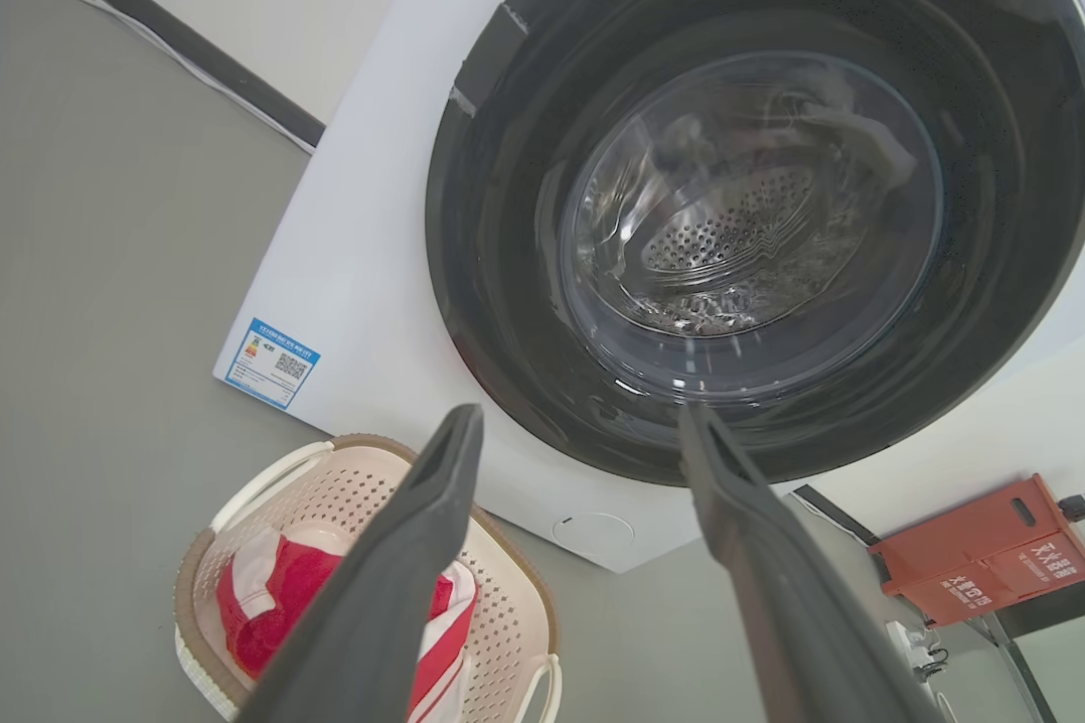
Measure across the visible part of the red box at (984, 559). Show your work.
True size ≈ 29.1 cm
Opposite edges: (964, 505), (1002, 606)
Size in pixels = sqrt((1002 - 964)^2 + (606 - 505)^2) = 108 px
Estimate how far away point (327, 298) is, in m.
0.452
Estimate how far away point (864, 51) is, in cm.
30.9
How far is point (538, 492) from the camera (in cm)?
62.3
